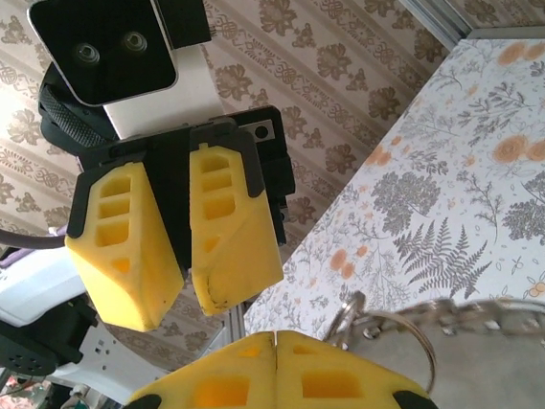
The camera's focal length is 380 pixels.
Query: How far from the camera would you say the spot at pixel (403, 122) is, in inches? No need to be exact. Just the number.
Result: 27
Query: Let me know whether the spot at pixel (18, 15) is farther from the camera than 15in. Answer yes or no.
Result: Yes.
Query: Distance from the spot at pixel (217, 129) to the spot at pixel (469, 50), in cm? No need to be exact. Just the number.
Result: 65
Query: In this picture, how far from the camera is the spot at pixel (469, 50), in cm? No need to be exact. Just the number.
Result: 64
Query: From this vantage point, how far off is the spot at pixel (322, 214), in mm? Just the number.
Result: 845
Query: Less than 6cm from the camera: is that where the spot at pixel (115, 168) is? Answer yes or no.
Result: No.
